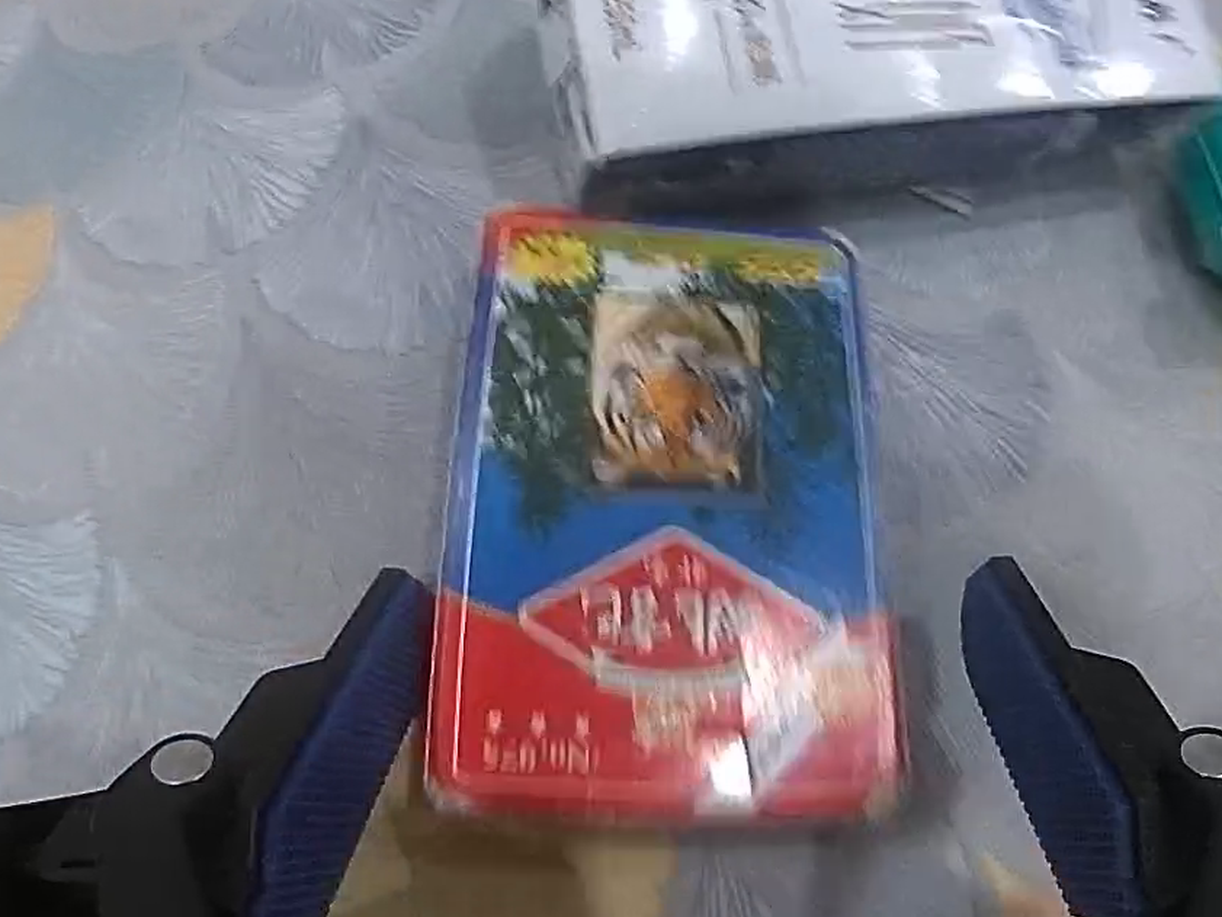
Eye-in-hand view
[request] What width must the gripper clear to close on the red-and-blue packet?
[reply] 5.5 cm
